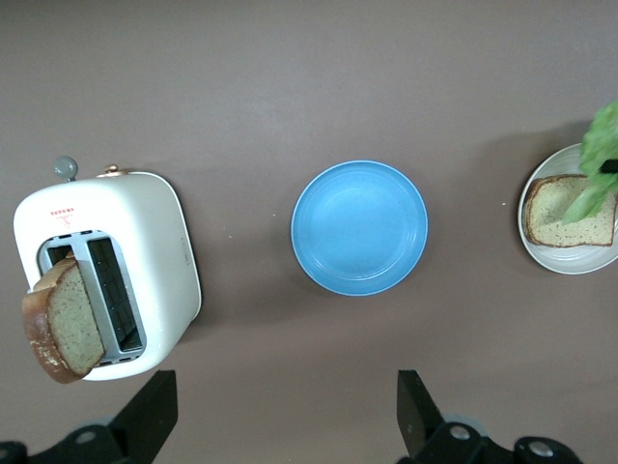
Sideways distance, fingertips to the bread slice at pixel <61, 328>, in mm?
left: 223
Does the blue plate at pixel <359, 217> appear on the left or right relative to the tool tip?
right
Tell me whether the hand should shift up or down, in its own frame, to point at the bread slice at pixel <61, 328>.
down
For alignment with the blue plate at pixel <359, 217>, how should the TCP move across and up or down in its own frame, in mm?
right: 80, then up: 54
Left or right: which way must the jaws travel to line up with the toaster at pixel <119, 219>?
left
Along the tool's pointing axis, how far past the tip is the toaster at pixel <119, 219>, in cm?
22.6
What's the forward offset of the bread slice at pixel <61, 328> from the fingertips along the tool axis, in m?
0.176
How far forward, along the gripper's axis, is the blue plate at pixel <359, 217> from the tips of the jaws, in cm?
39.6
